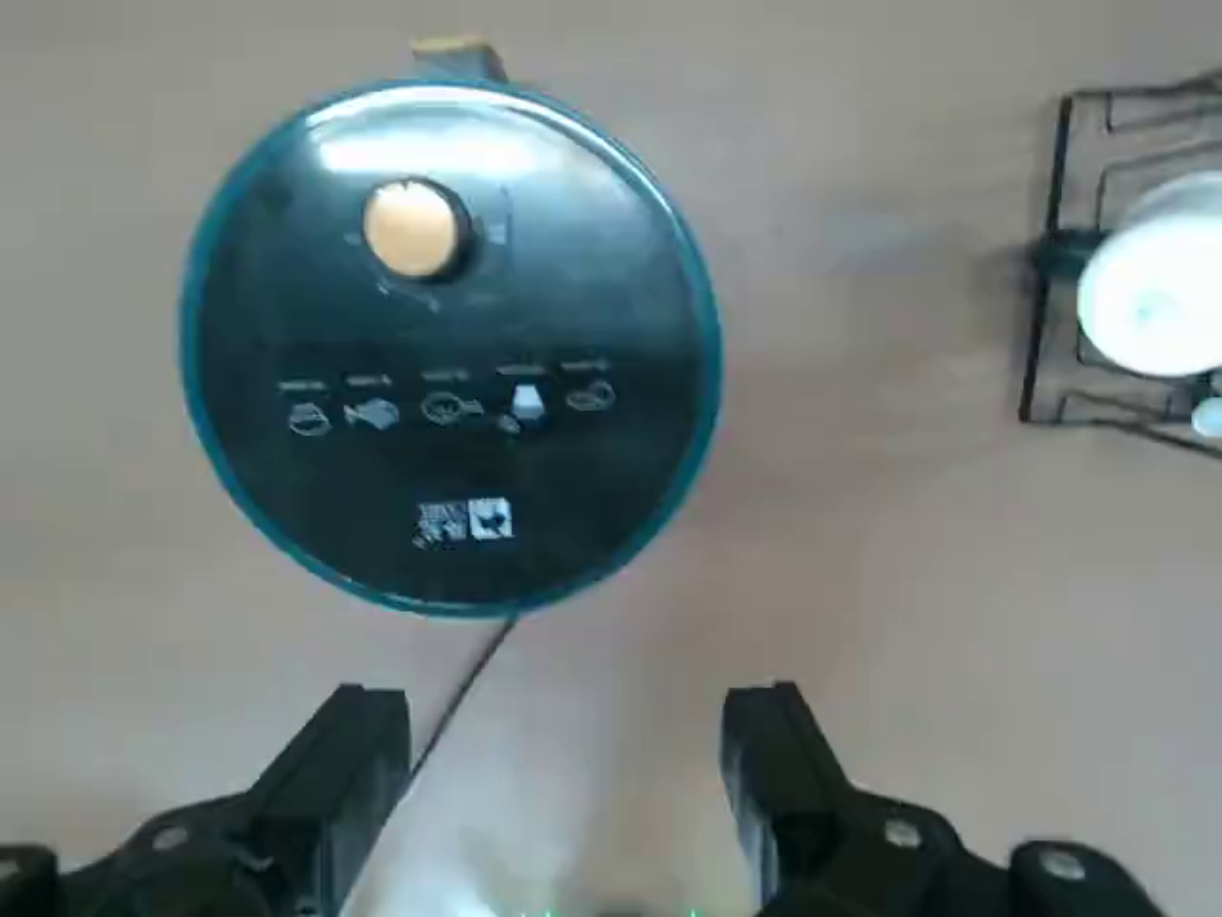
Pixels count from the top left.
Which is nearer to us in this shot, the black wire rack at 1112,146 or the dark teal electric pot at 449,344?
dark teal electric pot
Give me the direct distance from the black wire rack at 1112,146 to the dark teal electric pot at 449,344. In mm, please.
486
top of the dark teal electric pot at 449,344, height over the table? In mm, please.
280
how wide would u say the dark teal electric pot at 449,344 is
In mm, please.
208
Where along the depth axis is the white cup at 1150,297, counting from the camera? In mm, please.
396
